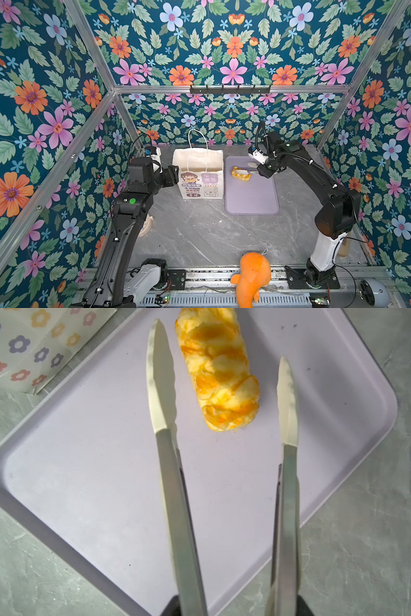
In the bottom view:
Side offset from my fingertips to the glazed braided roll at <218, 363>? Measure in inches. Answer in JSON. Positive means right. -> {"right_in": -0.5}
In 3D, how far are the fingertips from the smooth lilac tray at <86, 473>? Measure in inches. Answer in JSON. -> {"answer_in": 8.4}
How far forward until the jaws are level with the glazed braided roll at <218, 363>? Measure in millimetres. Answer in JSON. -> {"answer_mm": 163}
